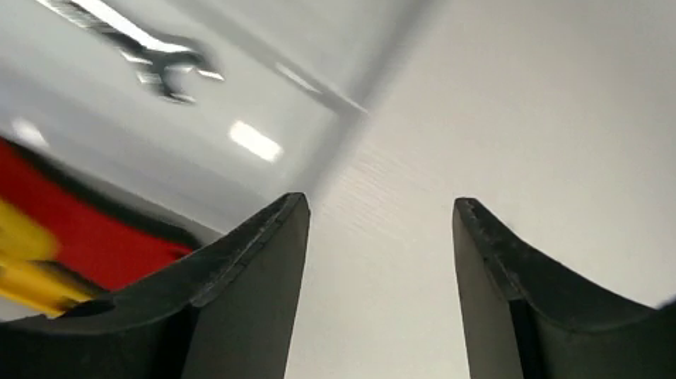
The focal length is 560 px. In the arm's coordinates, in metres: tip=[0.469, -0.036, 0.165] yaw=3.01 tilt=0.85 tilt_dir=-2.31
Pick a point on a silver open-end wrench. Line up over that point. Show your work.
Silver open-end wrench: pixel (157, 54)
Going straight down, the gripper lands at: (232, 126)
Gap right in the picture ≈ -0.031 m
Gap up in the picture ≈ 0.035 m
Picture right, in the arm's axes = (cos(yaw), sin(yaw)) = (cos(3.01), sin(3.01)) = (-0.991, 0.131)
Picture up, in the arm's axes = (-sin(yaw), cos(yaw)) = (-0.131, -0.991)
Move = gap right * picture right + gap up * picture up = -0.031 * (-0.991, 0.131) + 0.035 * (-0.131, -0.991) = (0.026, -0.039) m
New position = tip + move = (0.469, -0.036) + (0.026, -0.039) = (0.495, -0.075) m
Length of the move = sqrt(0.026^2 + (-0.039)^2) = 0.047 m
Lined up already (within 0.02 m)? 0.047 >= 0.02, so no
